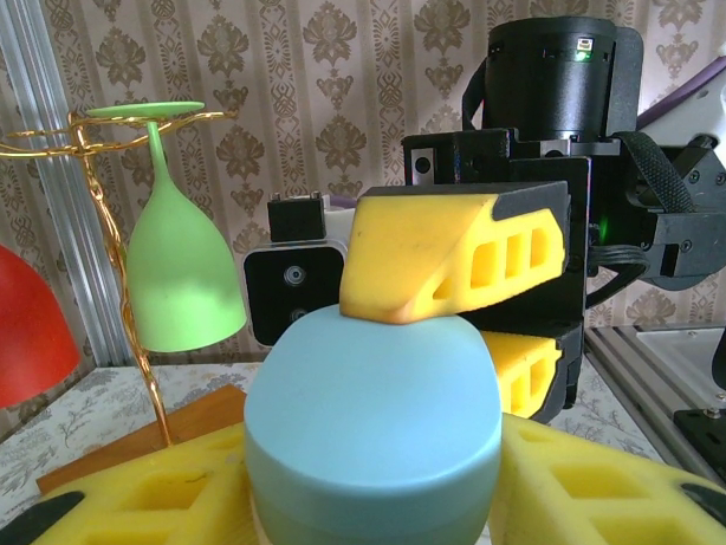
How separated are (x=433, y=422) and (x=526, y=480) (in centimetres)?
1.6

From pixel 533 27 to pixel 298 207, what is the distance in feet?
0.413

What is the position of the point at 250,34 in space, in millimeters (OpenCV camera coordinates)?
(-145, -306, 589)

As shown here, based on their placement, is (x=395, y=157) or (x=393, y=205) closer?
(x=393, y=205)

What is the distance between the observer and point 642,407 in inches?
19.26

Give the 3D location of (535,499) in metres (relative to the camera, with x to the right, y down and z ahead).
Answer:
(0.023, 0.030, 0.061)

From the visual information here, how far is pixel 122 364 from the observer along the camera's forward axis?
742 millimetres

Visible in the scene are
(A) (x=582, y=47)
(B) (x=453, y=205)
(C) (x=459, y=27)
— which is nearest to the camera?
(B) (x=453, y=205)

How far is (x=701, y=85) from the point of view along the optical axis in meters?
0.251

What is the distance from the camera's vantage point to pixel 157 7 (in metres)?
0.587

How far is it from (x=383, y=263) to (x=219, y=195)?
0.608m

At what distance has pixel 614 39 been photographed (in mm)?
200

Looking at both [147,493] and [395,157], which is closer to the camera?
[147,493]

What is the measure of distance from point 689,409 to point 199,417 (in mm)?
522

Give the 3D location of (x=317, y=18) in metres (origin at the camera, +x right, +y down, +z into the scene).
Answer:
(-0.057, -0.321, 0.576)

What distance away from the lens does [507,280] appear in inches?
4.32

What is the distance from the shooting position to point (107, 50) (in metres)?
0.609

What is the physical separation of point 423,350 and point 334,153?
1.883 ft

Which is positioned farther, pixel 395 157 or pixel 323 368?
pixel 395 157

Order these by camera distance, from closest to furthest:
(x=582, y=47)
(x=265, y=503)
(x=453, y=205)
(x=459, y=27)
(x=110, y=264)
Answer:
(x=265, y=503) → (x=453, y=205) → (x=582, y=47) → (x=459, y=27) → (x=110, y=264)

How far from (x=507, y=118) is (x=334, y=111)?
17.23 inches

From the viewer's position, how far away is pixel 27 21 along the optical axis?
59.1cm

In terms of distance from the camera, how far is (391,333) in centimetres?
8.5
